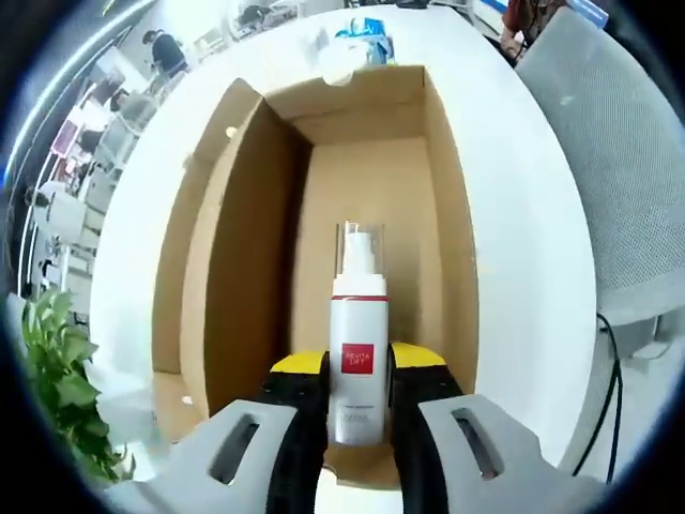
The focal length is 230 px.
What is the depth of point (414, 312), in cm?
17.5
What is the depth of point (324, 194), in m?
0.225
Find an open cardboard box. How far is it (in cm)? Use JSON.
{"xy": [369, 192], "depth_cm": 21.5}
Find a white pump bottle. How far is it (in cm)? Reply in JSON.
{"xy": [360, 353], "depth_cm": 9.6}
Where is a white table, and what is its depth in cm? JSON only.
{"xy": [526, 246], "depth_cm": 17.0}
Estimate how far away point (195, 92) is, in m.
0.455
